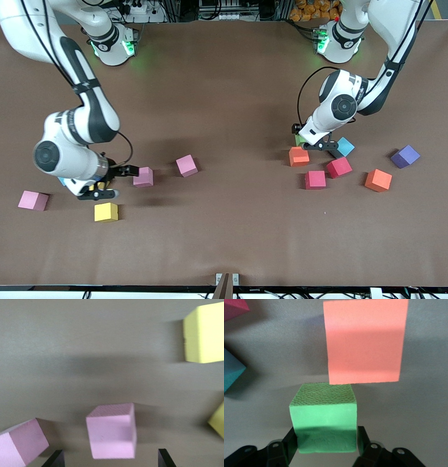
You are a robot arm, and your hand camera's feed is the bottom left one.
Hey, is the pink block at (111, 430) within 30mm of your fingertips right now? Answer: No
